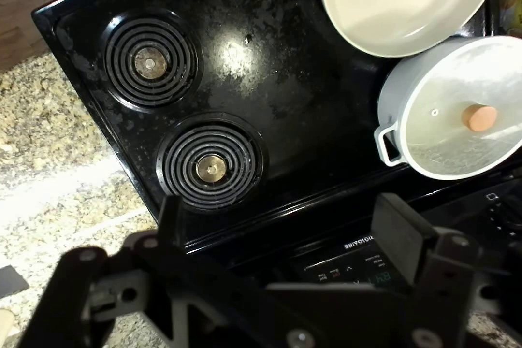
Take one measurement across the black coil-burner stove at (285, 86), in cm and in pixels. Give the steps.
True size ≈ 57.7 cm
Edge pixels: (102, 131), (398, 60)
Size in pixels = √((398 − 102)² + (131 − 60)²) = 304 px
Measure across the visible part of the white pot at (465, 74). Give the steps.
True size ≈ 23.9 cm
Edge pixels: (448, 40), (448, 179)
Size in pixels = 179 − 40 = 139 px
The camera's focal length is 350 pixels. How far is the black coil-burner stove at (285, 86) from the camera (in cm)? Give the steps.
Depth = focal length × true size / size in pixels = 350 × 57.7 / 304 = 66.4 cm
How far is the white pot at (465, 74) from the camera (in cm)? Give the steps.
Depth = focal length × true size / size in pixels = 350 × 23.9 / 139 = 60.2 cm
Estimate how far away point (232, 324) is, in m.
0.077
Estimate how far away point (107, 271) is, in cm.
10.5
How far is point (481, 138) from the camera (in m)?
0.640
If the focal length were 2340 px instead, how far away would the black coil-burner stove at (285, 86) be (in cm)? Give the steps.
Depth = focal length × true size / size in pixels = 2340 × 57.7 / 304 = 444.1 cm
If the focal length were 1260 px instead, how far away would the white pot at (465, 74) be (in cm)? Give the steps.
Depth = focal length × true size / size in pixels = 1260 × 23.9 / 139 = 216.6 cm
